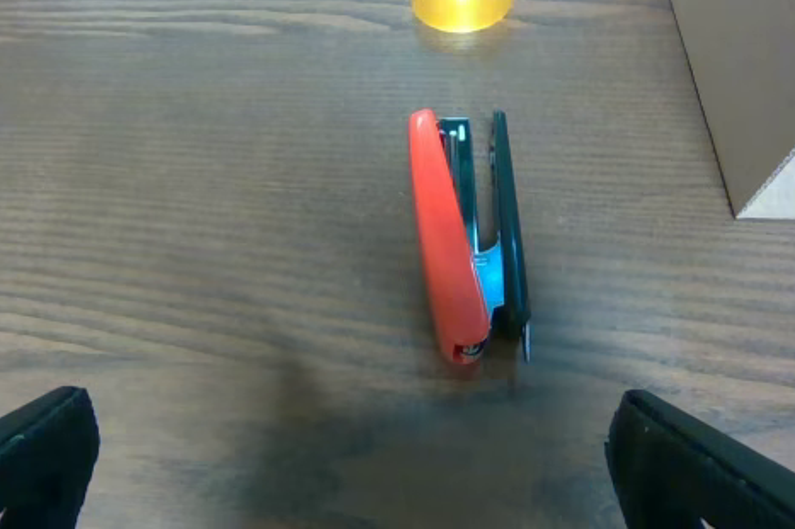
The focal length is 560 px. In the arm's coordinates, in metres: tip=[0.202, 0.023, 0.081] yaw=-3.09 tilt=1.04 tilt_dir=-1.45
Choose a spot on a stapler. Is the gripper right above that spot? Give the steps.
Stapler: pixel (474, 274)
Going straight down, the gripper lands at: (379, 491)
Error right in the picture ≈ 0.034 m
Error up in the picture ≈ 0.061 m
Picture right, in the arm's axes = (cos(yaw), sin(yaw)) = (cos(-3.09), sin(-3.09)) = (-0.999, -0.052)
Picture up, in the arm's axes = (-sin(yaw), cos(yaw)) = (0.052, -0.999)
Move = error right × picture right + error up × picture up = 0.034 × (-0.999, -0.052) + 0.061 × (0.052, -0.999) = (-0.031, -0.063) m
Target = tip + move = (0.202, 0.023) + (-0.031, -0.063) = (0.171, -0.040) m
Length of the move = √((-0.031)² + (-0.063)²) = 0.070 m
Lined up (within 0.02 m)? 0.070 ≥ 0.02, so no
